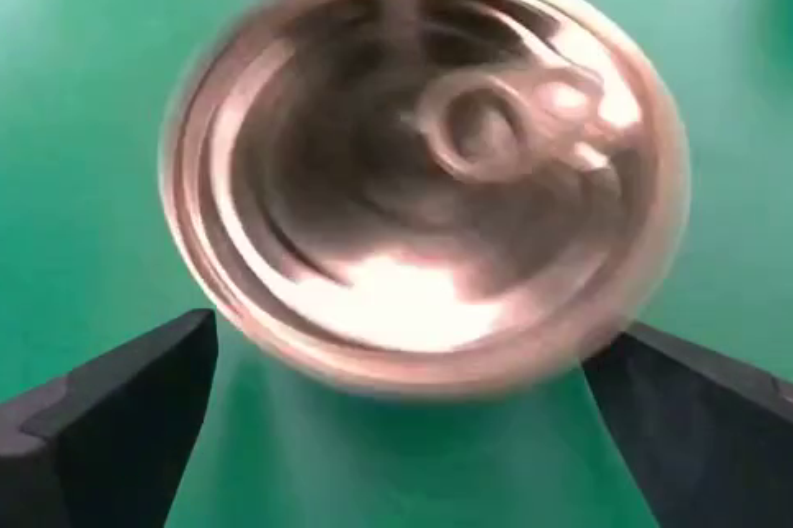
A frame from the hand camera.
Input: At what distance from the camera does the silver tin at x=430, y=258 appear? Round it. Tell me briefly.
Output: It's roughly 9 cm from the lens.
